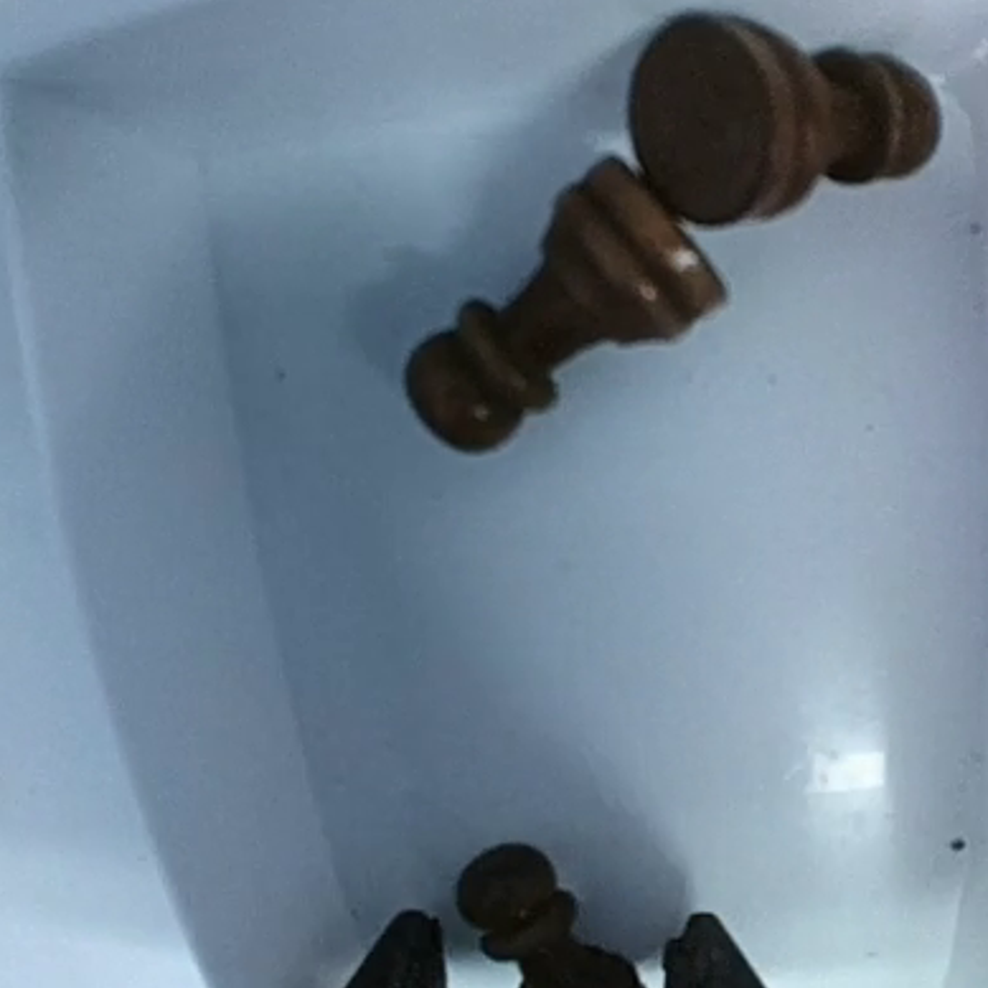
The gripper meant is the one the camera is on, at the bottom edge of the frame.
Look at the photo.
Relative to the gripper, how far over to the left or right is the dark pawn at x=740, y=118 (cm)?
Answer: right: 1.3 centimeters
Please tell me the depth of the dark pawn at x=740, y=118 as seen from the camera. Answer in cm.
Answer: 5.5 centimeters
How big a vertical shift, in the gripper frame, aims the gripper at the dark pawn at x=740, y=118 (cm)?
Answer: up: 8.9 centimeters
